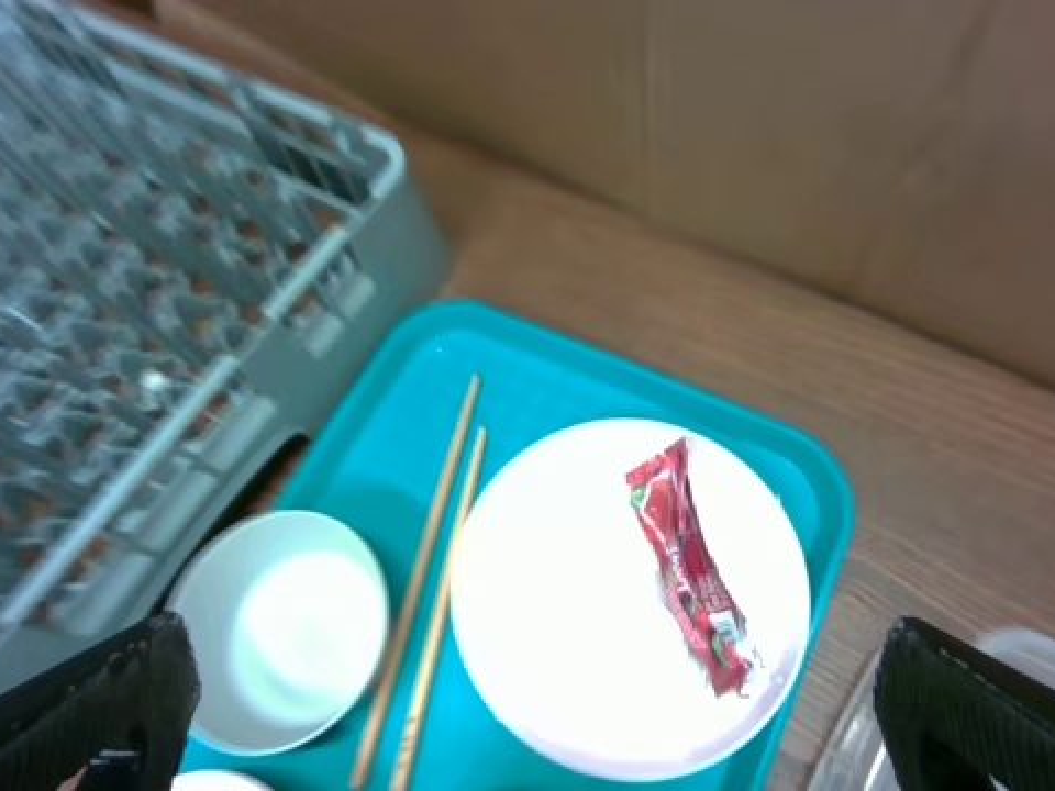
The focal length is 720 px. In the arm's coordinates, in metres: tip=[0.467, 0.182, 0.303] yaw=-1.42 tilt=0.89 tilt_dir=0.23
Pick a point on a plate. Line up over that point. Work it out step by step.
Plate: pixel (585, 671)
Going straight down, the gripper lands at: (590, 722)
Error right in the picture: about -0.002 m
Error up in the picture: about 0.025 m
Picture right, in the arm's axes = (cos(yaw), sin(yaw)) = (cos(-1.42), sin(-1.42)) = (0.150, -0.989)
Picture up, in the arm's axes = (-sin(yaw), cos(yaw)) = (0.989, 0.150)
Move = error right * picture right + error up * picture up = -0.002 * (0.150, -0.989) + 0.025 * (0.989, 0.150) = (0.024, 0.006) m
New position = tip + move = (0.467, 0.182) + (0.024, 0.006) = (0.491, 0.188) m
Distance to move = sqrt(0.024^2 + 0.006^2) = 0.025 m
Already lined up (within 0.02 m)? 0.025 >= 0.02, so no
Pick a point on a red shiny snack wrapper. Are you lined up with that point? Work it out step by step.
Red shiny snack wrapper: pixel (702, 605)
Going straight down, the gripper lands at: (590, 722)
Error right in the picture: about 0.059 m
Error up in the picture: about 0.057 m
Picture right, in the arm's axes = (cos(yaw), sin(yaw)) = (cos(-1.42), sin(-1.42)) = (0.150, -0.989)
Picture up, in the arm's axes = (-sin(yaw), cos(yaw)) = (0.989, 0.150)
Move = error right * picture right + error up * picture up = 0.059 * (0.150, -0.989) + 0.057 * (0.989, 0.150) = (0.065, -0.050) m
New position = tip + move = (0.467, 0.182) + (0.065, -0.050) = (0.532, 0.132) m
Distance to move = sqrt(0.065^2 + (-0.050)^2) = 0.082 m
Lined up (within 0.02 m)? 0.082 >= 0.02, so no
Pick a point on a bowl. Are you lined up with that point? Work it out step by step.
Bowl: pixel (278, 596)
Going straight down, the gripper lands at: (590, 722)
Error right in the picture: about -0.180 m
Error up in the picture: about 0.065 m
Picture right, in the arm's axes = (cos(yaw), sin(yaw)) = (cos(-1.42), sin(-1.42)) = (0.150, -0.989)
Picture up, in the arm's axes = (-sin(yaw), cos(yaw)) = (0.989, 0.150)
Move = error right * picture right + error up * picture up = -0.180 * (0.150, -0.989) + 0.065 * (0.989, 0.150) = (0.037, 0.188) m
New position = tip + move = (0.467, 0.182) + (0.037, 0.188) = (0.504, 0.370) m
Distance to move = sqrt(0.037^2 + 0.188^2) = 0.192 m
Lined up (within 0.02 m)? 0.192 >= 0.02, so no
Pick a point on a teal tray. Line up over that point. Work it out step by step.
Teal tray: pixel (554, 383)
Going straight down, the gripper lands at: (590, 722)
Error right in the picture: about -0.019 m
Error up in the picture: about 0.196 m
Picture right, in the arm's axes = (cos(yaw), sin(yaw)) = (cos(-1.42), sin(-1.42)) = (0.150, -0.989)
Picture up, in the arm's axes = (-sin(yaw), cos(yaw)) = (0.989, 0.150)
Move = error right * picture right + error up * picture up = -0.019 * (0.150, -0.989) + 0.196 * (0.989, 0.150) = (0.191, 0.048) m
New position = tip + move = (0.467, 0.182) + (0.191, 0.048) = (0.658, 0.230) m
Distance to move = sqrt(0.191^2 + 0.048^2) = 0.197 m
Already lined up (within 0.02 m)? 0.197 >= 0.02, so no
